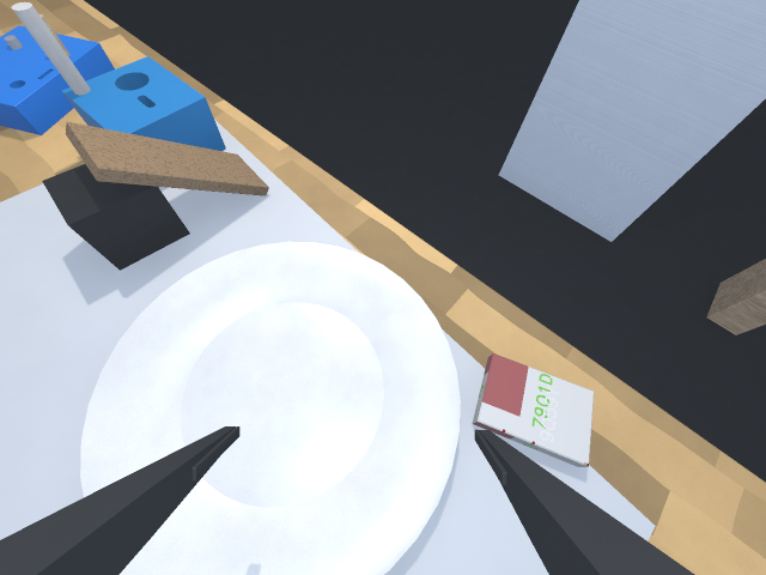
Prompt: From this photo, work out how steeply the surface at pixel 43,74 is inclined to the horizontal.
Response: 1 deg

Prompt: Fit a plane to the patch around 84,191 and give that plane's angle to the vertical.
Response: 90 deg

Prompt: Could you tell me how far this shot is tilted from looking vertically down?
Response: 29 deg

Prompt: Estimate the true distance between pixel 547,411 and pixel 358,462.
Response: 4.9 inches

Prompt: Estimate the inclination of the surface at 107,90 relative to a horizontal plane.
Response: 0 deg

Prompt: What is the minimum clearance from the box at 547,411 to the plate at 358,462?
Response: 0.5 inches

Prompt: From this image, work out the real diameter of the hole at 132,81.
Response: 1.1 inches

